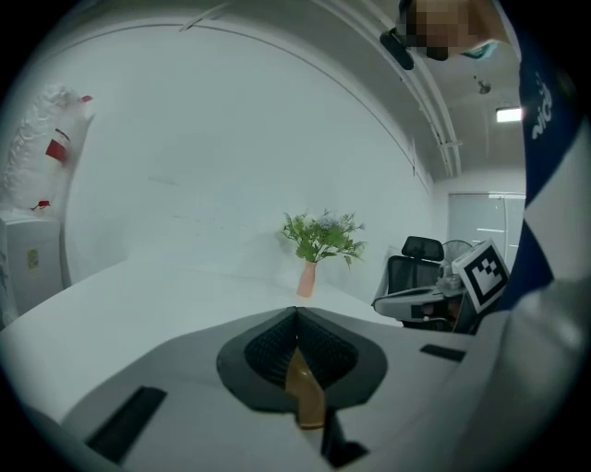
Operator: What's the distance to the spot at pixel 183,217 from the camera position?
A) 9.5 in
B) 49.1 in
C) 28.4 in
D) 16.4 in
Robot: D
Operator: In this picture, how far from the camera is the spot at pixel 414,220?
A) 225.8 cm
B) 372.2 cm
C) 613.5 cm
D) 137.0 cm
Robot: D
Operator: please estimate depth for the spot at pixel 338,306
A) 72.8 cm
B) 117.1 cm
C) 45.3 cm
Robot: C
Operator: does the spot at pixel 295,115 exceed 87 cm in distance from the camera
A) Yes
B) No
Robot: B
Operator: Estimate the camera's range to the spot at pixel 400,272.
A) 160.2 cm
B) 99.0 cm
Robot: B
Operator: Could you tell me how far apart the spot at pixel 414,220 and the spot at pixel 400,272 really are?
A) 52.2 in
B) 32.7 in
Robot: B
